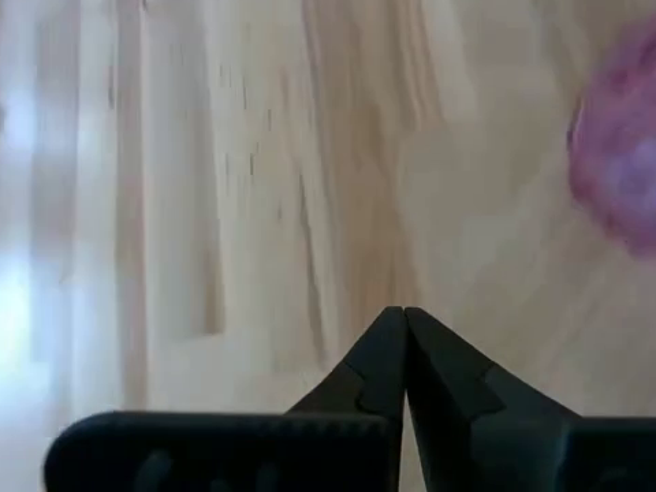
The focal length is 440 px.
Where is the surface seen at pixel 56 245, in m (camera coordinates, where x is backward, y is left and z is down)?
(-0.259, 0.150, 0.000)

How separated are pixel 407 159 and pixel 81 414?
200mm

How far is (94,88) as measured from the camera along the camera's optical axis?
281 millimetres

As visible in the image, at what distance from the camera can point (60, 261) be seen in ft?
0.836

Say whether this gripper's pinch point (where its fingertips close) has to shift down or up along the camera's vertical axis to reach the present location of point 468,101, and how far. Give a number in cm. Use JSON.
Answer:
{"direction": "up", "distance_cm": 8.6}

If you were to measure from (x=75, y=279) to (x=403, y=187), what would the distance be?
7.15 inches

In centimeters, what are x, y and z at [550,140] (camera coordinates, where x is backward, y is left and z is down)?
(-17.9, -9.4, -4.5)

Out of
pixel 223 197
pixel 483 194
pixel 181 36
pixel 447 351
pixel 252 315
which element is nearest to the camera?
pixel 447 351

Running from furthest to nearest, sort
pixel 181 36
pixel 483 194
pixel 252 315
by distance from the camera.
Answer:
pixel 181 36, pixel 252 315, pixel 483 194

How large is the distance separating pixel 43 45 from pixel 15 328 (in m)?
0.186

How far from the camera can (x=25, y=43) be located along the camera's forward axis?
0.315 metres

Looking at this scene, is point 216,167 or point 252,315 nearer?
point 252,315

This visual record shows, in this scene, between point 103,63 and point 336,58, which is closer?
point 336,58

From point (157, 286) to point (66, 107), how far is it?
141 millimetres

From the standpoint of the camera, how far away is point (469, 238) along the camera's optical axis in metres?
0.181

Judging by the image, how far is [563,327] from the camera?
127 mm

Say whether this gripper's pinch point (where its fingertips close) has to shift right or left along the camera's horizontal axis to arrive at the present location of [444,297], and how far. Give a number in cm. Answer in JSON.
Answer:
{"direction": "right", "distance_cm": 2.8}

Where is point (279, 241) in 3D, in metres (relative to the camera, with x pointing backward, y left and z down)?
(-0.212, 0.022, -0.002)

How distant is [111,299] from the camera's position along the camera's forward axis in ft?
0.777

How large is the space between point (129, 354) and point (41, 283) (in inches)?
2.93

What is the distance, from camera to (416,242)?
0.189m

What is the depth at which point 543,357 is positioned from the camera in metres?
0.126

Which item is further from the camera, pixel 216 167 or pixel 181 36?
pixel 181 36

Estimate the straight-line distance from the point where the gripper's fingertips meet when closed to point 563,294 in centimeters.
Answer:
5.8

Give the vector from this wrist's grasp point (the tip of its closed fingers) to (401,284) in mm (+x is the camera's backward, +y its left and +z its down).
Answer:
(-79, -11, -3)

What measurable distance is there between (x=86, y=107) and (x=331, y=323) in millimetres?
206

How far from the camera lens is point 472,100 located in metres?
0.196
